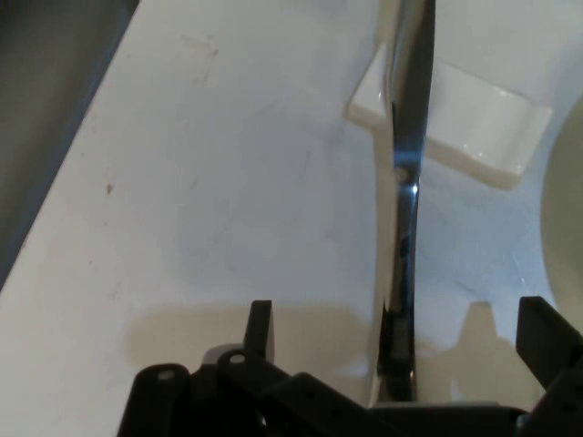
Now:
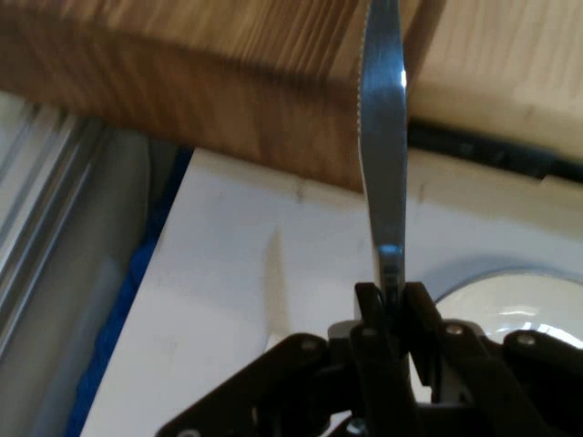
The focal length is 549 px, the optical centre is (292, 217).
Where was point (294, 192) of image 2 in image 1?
out of view
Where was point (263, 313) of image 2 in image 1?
[364, 23]
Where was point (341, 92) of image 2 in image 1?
out of view
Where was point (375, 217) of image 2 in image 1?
moved
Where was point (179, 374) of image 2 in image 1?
[219, 104]
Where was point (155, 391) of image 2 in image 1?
[179, 124]
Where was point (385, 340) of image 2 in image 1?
on the gripper
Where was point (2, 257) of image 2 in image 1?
out of view
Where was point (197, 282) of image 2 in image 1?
out of view
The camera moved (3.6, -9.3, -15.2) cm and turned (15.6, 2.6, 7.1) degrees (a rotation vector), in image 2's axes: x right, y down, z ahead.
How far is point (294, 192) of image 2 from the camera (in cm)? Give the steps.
In image 1: out of view, so can't triangulate
Estimated depth ~ 45.7 cm
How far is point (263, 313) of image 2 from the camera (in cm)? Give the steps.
In image 1: (364, 23)
Lens distortion: small
Corrected for the turn = (364, 23) rotated by (-15.6, -2.6, -7.1) degrees = (321, 175)
Parallax in y = 175 - 313 = -138 px
Pixels from centre = 175 - 217 = -42 px
Depth = (focal length * move down - pixels from centre * move ahead) / parallax = (549 * (-9.3) - (-42) * (-15.2)) / (-138) = (-5105.7 - 638.4) / (-138) = -5744.1 / (-138) = 41.6 cm
